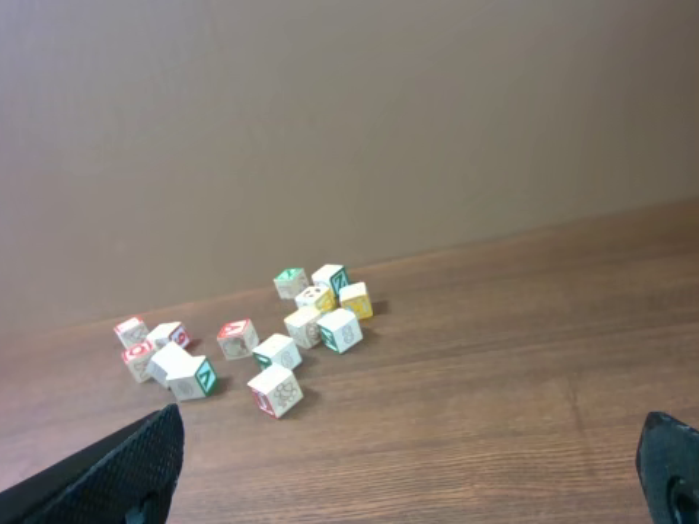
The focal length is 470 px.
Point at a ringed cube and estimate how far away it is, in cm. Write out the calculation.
Location: (274, 384)
Opposite edges: (262, 372), (289, 408)
Size in pixels = √((289 - 262)² + (408 - 372)²) = 45 px
Real size ≈ 3.9 cm
Distance from the camera = focal length · real size / size in pixels = 470 · 3.9 / 45 = 40.7 cm
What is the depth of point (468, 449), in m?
0.32
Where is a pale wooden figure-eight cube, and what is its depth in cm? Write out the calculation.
Location: (238, 339)
Opposite edges: (221, 348), (255, 331)
Size in pixels = √((255 - 221)² + (348 - 331)²) = 38 px
Real size ≈ 3.9 cm
Distance from the camera = focal length · real size / size in pixels = 470 · 3.9 / 38 = 48.2 cm
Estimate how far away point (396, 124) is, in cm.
56.9
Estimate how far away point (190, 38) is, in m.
0.53
